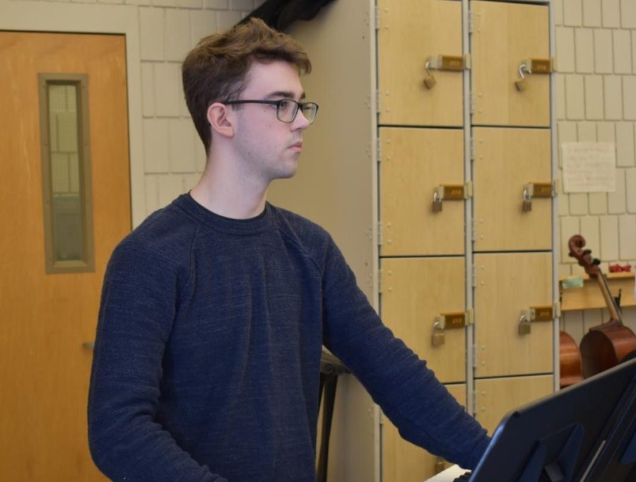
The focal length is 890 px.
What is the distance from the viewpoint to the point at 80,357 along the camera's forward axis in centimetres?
385

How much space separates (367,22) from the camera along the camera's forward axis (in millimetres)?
3111

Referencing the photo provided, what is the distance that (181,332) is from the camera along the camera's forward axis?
1471 millimetres

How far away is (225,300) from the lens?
1.52 meters

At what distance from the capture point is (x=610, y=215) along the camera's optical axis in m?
4.57

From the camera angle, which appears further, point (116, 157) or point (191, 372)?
point (116, 157)

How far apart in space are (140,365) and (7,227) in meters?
2.66

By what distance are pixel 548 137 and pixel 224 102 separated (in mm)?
2102

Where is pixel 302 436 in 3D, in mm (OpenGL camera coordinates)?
(-27, -353, -1602)

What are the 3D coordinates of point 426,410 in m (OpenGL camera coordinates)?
(0.20, -0.31, -1.63)

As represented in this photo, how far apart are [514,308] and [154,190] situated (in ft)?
5.49

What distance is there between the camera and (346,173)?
3293mm

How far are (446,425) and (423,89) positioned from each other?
72.0 inches

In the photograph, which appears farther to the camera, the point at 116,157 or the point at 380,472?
the point at 116,157

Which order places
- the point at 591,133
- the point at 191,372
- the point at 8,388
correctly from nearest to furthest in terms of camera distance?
1. the point at 191,372
2. the point at 8,388
3. the point at 591,133

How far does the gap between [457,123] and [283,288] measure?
1.82 m

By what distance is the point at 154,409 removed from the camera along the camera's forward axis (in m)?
1.39

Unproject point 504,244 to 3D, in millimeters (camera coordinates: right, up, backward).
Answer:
(707, -12, -3350)

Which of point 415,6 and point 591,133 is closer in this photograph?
point 415,6

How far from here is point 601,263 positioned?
4.55 m

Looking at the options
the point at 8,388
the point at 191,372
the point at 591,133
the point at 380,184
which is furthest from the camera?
the point at 591,133

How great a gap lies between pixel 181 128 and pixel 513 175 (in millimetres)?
1537

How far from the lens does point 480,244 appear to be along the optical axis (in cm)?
331
